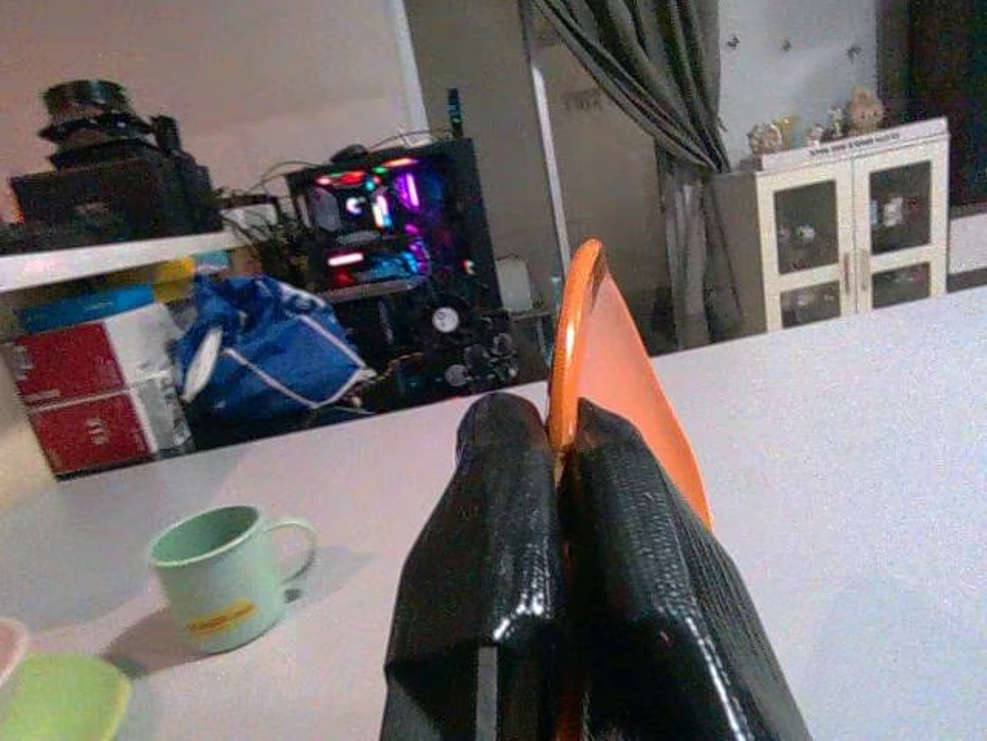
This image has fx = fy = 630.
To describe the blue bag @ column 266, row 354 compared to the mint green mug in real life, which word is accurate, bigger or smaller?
bigger
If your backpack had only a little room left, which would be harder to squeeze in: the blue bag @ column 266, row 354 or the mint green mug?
the blue bag
